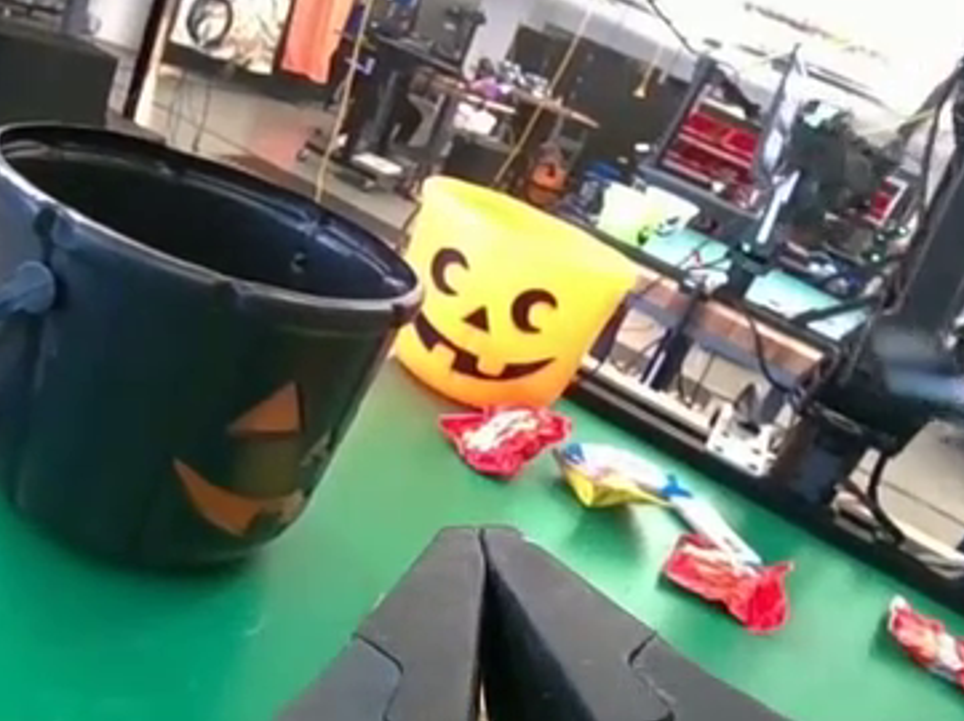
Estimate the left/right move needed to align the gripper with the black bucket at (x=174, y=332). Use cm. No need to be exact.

8 cm to the left

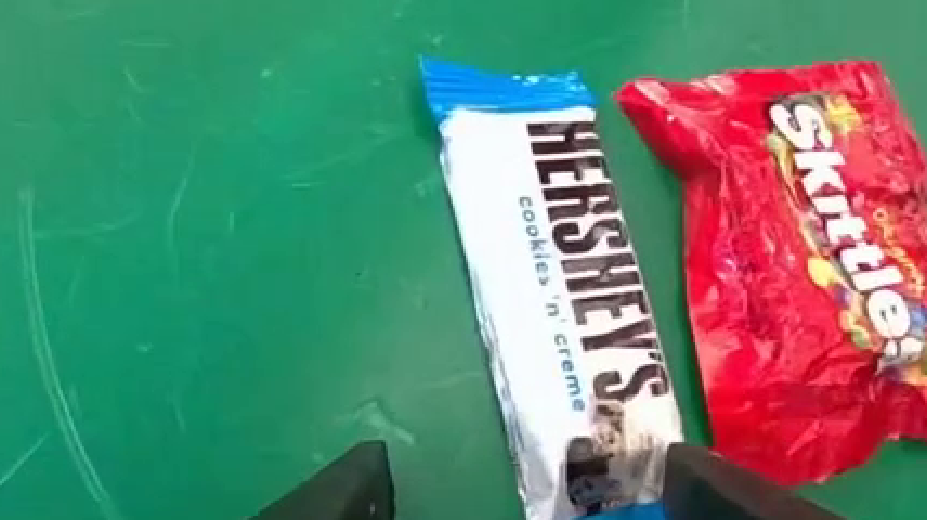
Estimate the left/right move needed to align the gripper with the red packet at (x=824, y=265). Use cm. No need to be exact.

5 cm to the right

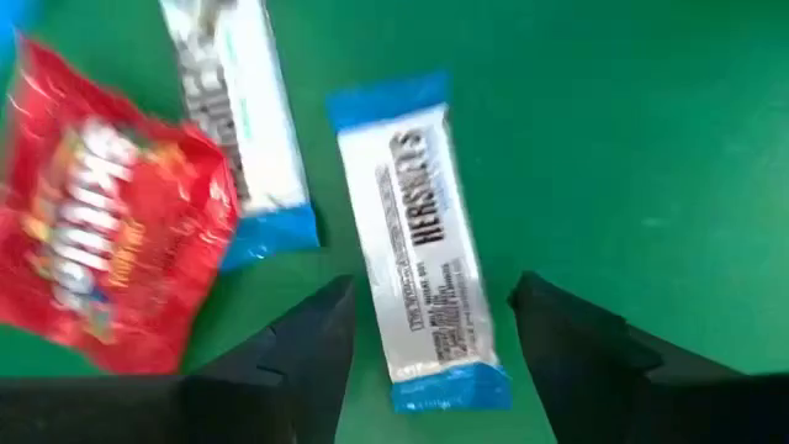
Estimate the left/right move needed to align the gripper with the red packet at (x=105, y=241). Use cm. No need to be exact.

9 cm to the left

